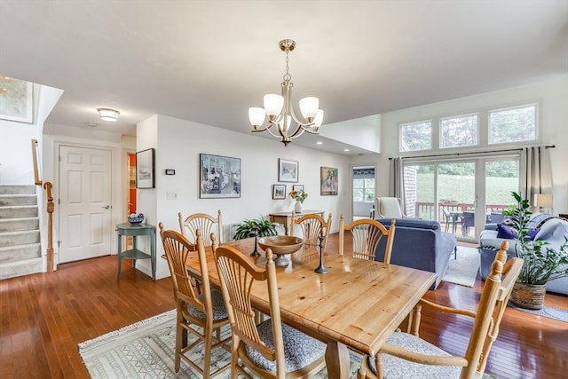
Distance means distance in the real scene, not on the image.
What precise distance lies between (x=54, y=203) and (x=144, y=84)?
10.6 feet

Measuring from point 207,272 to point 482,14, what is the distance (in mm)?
2218

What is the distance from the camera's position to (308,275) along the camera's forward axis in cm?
164

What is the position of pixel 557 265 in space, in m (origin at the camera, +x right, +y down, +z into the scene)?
(2.81, 0.78, 2.60)

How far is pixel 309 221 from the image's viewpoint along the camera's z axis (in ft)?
8.77

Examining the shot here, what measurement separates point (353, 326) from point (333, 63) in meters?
1.90

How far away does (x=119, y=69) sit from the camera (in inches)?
86.5

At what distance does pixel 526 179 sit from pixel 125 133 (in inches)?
324

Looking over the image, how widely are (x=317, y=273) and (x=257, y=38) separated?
64.5 inches

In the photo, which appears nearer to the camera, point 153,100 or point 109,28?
point 109,28

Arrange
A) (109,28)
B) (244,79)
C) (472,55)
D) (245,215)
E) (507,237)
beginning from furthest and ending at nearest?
1. (245,215)
2. (507,237)
3. (244,79)
4. (472,55)
5. (109,28)

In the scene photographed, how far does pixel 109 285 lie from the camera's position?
10.9 ft

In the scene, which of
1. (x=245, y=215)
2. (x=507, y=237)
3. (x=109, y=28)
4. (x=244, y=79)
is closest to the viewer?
(x=109, y=28)

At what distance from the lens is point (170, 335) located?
222 cm

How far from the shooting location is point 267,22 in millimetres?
1566

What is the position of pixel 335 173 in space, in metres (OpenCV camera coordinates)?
(1.50, -0.46, 7.30)

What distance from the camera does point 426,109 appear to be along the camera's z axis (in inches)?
276

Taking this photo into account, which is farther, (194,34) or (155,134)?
(155,134)

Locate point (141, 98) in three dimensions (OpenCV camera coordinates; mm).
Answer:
(-1622, -1041, 2889)

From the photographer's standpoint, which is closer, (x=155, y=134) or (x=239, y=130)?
(x=155, y=134)

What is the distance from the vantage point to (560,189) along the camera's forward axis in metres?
5.18

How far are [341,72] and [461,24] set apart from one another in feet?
2.92

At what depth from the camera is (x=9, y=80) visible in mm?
4738
